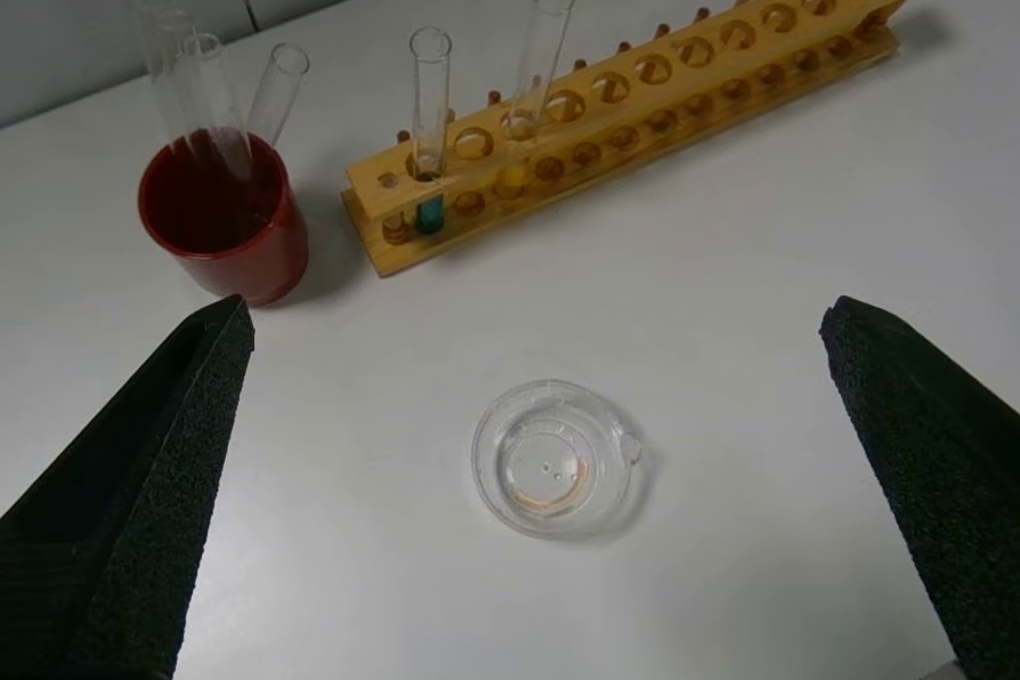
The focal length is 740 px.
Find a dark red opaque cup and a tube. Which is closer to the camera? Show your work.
Dark red opaque cup: at (224, 225), depth ~ 45.0 cm
Tube: at (289, 62), depth ~ 34.2 cm
Compare the depths: 34.2 < 45.0
Answer: tube
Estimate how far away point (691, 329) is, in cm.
47.7
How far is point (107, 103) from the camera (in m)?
0.52
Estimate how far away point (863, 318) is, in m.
0.11
